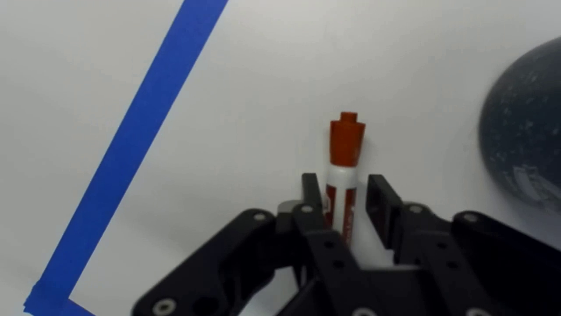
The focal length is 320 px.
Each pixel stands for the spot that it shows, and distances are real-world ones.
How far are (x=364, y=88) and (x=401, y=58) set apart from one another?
2.6 cm

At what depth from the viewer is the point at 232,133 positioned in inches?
7.67

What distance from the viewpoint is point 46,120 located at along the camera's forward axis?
8.10 inches

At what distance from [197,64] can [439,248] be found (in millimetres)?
161

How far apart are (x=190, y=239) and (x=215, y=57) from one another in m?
0.114

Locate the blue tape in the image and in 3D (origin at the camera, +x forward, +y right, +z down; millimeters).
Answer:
(127, 149), at (202, -98, -7)

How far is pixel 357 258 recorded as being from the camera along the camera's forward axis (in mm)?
194

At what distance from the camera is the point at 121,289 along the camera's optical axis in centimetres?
21.3

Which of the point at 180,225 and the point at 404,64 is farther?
the point at 180,225

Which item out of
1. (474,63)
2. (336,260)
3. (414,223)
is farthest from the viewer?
(474,63)

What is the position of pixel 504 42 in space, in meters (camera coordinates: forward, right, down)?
(0.174, 0.120, -0.063)

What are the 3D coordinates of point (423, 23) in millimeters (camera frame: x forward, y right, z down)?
(178, 78, -75)

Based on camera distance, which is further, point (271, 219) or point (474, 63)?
point (474, 63)

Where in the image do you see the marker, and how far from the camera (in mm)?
(342, 177), 169 mm

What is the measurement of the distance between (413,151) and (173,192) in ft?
0.484

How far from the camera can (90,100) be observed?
0.661 ft

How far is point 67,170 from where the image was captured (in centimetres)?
20.8

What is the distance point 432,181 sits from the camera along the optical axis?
0.185m

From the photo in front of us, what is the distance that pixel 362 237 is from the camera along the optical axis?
0.193m
